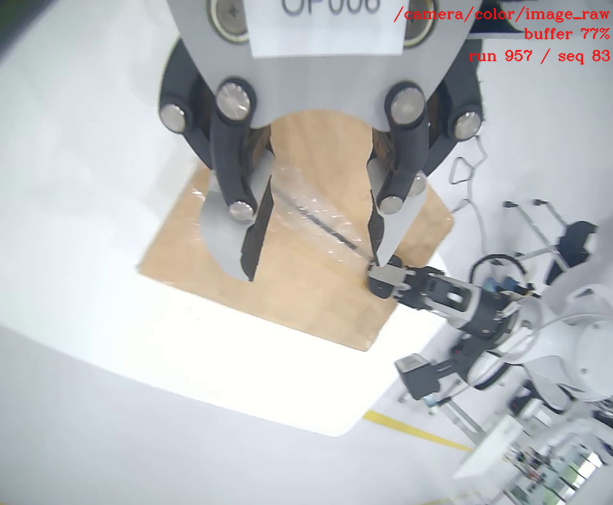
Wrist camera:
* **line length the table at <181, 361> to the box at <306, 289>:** 309 millimetres
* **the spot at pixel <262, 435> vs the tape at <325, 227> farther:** the spot at pixel <262, 435>
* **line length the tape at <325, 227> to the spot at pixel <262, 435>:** 1664 millimetres
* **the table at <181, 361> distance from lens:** 399 millimetres
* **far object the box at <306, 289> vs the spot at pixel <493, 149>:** the spot at pixel <493, 149>
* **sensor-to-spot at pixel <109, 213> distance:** 285 millimetres
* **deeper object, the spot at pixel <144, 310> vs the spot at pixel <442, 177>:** the spot at pixel <442, 177>
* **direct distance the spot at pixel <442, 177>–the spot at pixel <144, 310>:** 1476 millimetres
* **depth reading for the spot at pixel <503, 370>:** 1761 millimetres
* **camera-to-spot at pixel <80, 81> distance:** 229 millimetres
